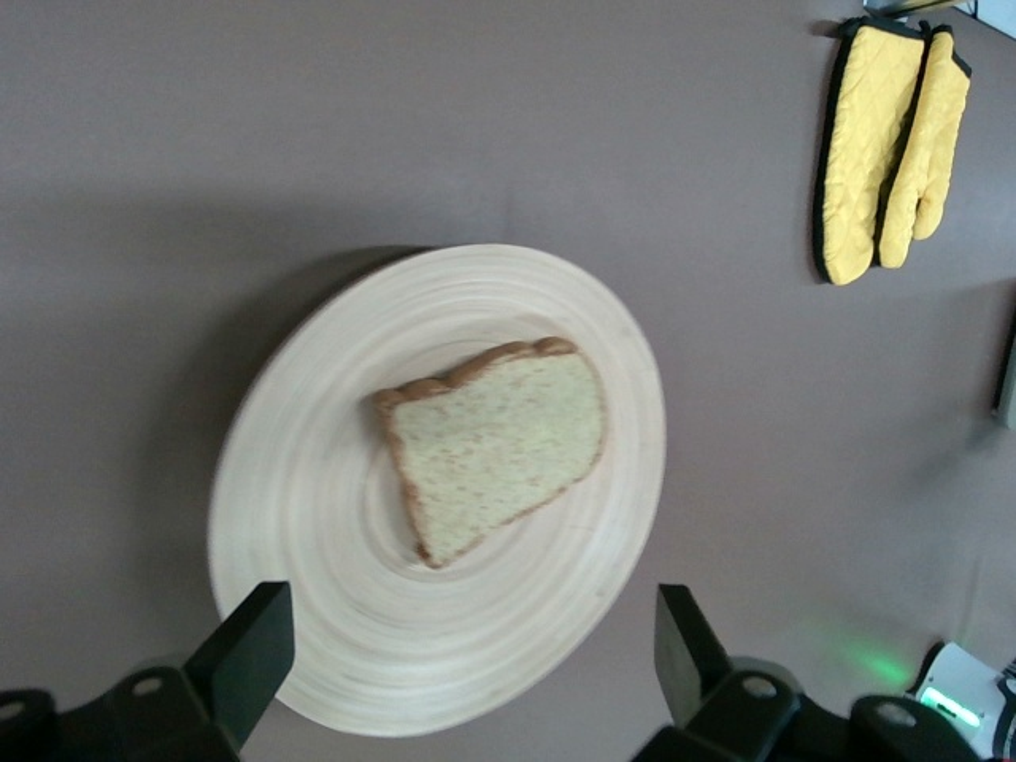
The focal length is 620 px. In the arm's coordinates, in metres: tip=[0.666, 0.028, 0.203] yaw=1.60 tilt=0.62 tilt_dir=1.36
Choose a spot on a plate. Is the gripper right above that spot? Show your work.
Plate: at (318, 477)
Going straight down, the gripper lands at: (288, 449)
Offset right in the picture ≈ 0.015 m
Offset up in the picture ≈ -0.021 m
Picture right, in the arm's axes = (cos(yaw), sin(yaw)) = (cos(1.60), sin(1.60)) = (-0.029, 1.000)
Picture up, in the arm's axes = (-sin(yaw), cos(yaw)) = (-1.000, -0.029)
Move = offset right × picture right + offset up × picture up = 0.015 × (-0.029, 1.000) + (-0.021) × (-1.000, -0.029) = (0.021, 0.016) m
Target = tip + move = (0.666, 0.028) + (0.021, 0.016) = (0.687, 0.044) m
Distance to move = √(0.021² + 0.016²) = 0.026 m
Lined up (within 0.02 m)? 0.026 ≥ 0.02, so no
